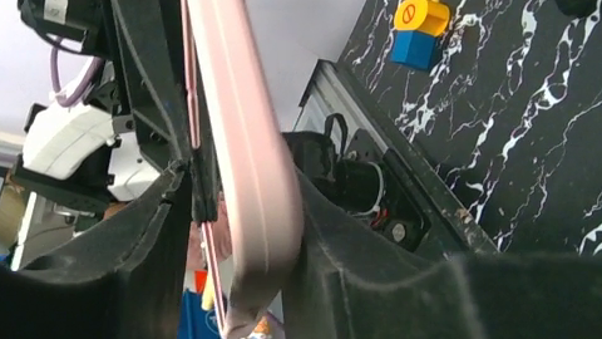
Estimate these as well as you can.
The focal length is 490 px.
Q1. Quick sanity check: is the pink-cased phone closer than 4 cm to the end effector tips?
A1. nope

